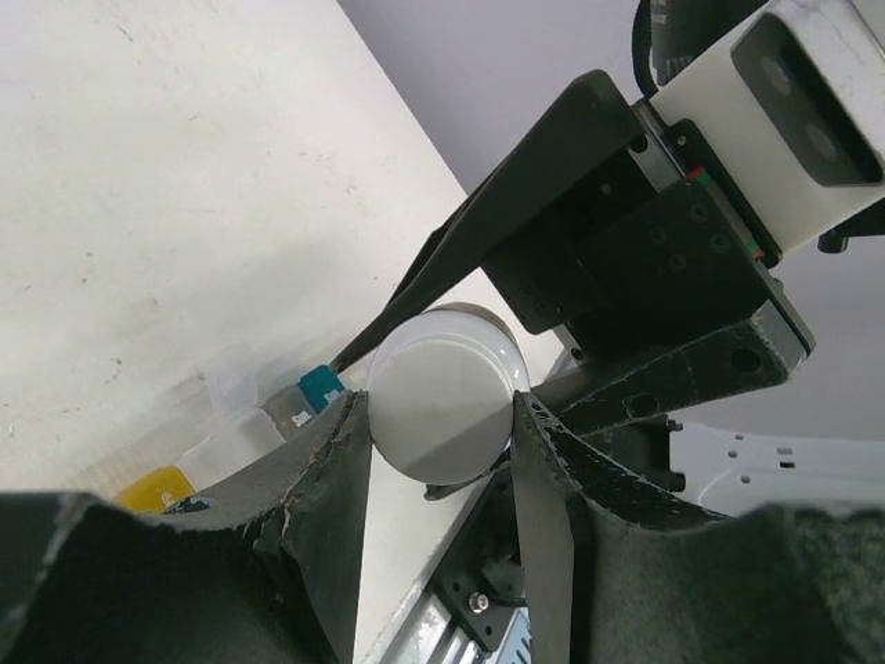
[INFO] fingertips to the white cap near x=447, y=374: 1.4 centimetres.
